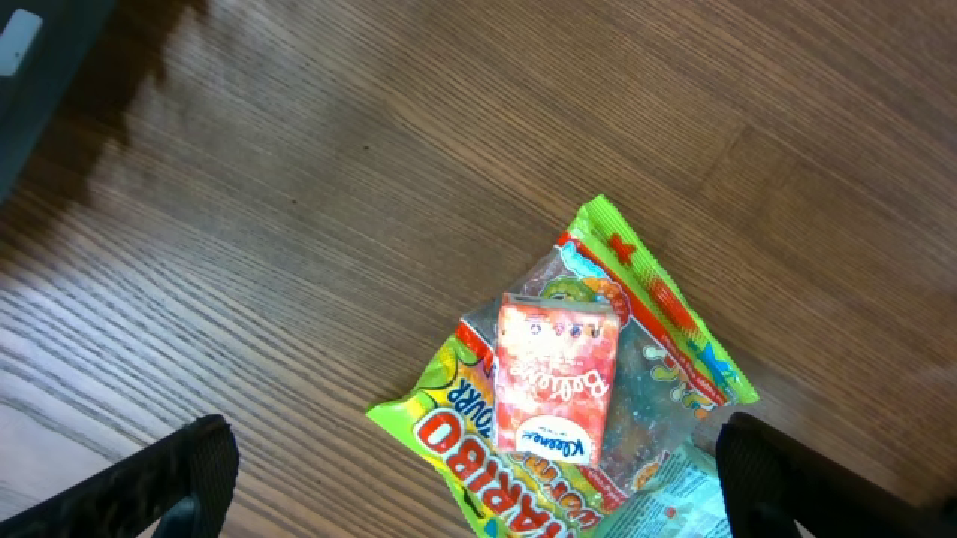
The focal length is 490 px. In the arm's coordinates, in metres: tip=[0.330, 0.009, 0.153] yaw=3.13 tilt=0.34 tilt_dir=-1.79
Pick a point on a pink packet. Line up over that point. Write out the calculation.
Pink packet: at (557, 334)
Spot straight below the gripper: (456, 293)
Gap right in the picture ≈ 0.041 m
Gap up in the picture ≈ -0.007 m
Picture right, in the arm's axes = (cos(yaw), sin(yaw)) = (cos(3.13), sin(3.13)) = (-1.000, 0.012)
Picture up, in the arm's axes = (-sin(yaw), cos(yaw)) = (-0.012, -1.000)
Move = gap right * picture right + gap up * picture up = 0.041 * (-1.000, 0.012) + (-0.007) * (-0.012, -1.000) = (-0.041, 0.007) m
New position = tip + move = (0.330, 0.009) + (-0.041, 0.007) = (0.289, 0.016) m
Distance to move = sqrt((-0.041)^2 + 0.007^2) = 0.042 m
Lined up already (within 0.02 m)? 0.042 >= 0.02, so no
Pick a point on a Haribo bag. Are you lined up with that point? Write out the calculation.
Haribo bag: at (527, 495)
Spot straight below the gripper: (456, 293)
Gap right in the picture ≈ 0.036 m
Gap up in the picture ≈ -0.101 m
Picture right, in the arm's axes = (cos(yaw), sin(yaw)) = (cos(3.13), sin(3.13)) = (-1.000, 0.012)
Picture up, in the arm's axes = (-sin(yaw), cos(yaw)) = (-0.012, -1.000)
Move = gap right * picture right + gap up * picture up = 0.036 * (-1.000, 0.012) + (-0.101) * (-0.012, -1.000) = (-0.035, 0.101) m
New position = tip + move = (0.330, 0.009) + (-0.035, 0.101) = (0.295, 0.110) m
Distance to move = sqrt((-0.035)^2 + 0.101^2) = 0.107 m
Lined up (within 0.02 m)? 0.107 >= 0.02, so no
